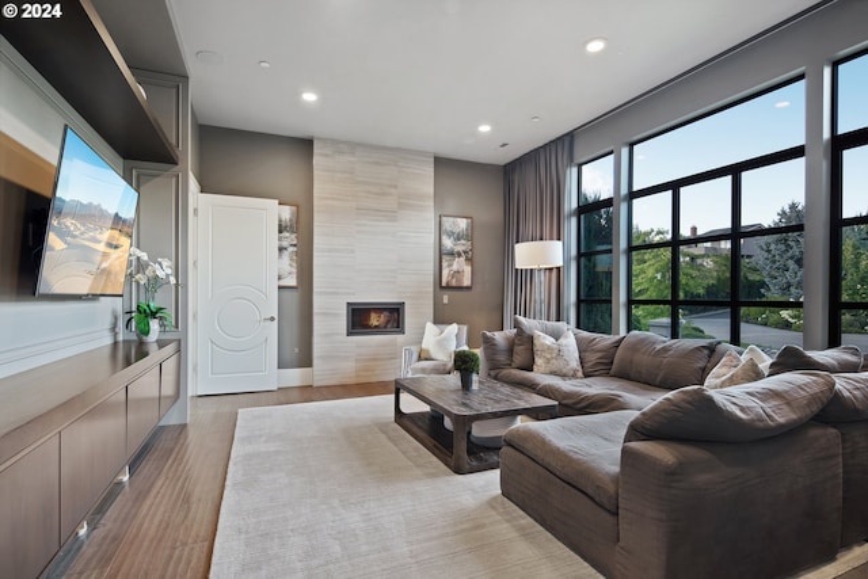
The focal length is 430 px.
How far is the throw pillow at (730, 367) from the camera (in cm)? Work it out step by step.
Endpoints: (703, 385), (765, 373)
Physical size ≈ 35.7 cm
Size in pixels = √((765 − 703)² + (385 − 373)²) = 63 px
Distance from the camera = focal length × physical size / size in pixels = 430 × 35.7 / 63 = 243.7 cm
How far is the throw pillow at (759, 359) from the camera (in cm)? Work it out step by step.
Endpoints: (744, 350), (769, 369)
Physical size ≈ 19.4 cm
Size in pixels = √((769 − 744)² + (369 − 350)²) = 31 px
Distance from the camera = focal length × physical size / size in pixels = 430 × 19.4 / 31 = 269.1 cm
